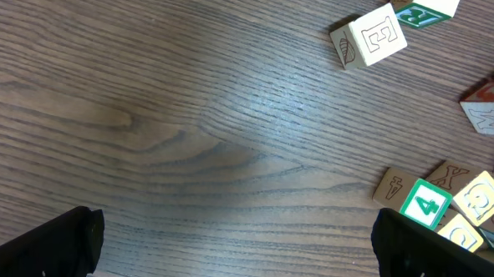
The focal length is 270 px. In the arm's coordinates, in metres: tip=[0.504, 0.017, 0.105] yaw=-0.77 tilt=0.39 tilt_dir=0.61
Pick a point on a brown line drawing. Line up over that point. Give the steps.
Brown line drawing: pixel (396, 185)
Where the gripper would land: (215, 162)
Gap right in the image ~ 0.131 m
Gap up in the image ~ -0.015 m
Image right, in the arm's axes = (cos(yaw), sin(yaw)) = (cos(-0.77), sin(-0.77)) = (0.718, -0.696)
Image up, in the arm's axes = (-sin(yaw), cos(yaw)) = (0.696, 0.718)
Move = gap right * image right + gap up * image up = 0.131 * (0.718, -0.696) + (-0.015) * (0.696, 0.718) = (0.084, -0.102) m
Target = tip + move = (0.504, 0.017) + (0.084, -0.102) = (0.588, -0.085) m
Distance to move = sqrt(0.084**2 + (-0.102)**2) = 0.132 m
Lined up already (within 0.02 m)? 0.132 >= 0.02, so no
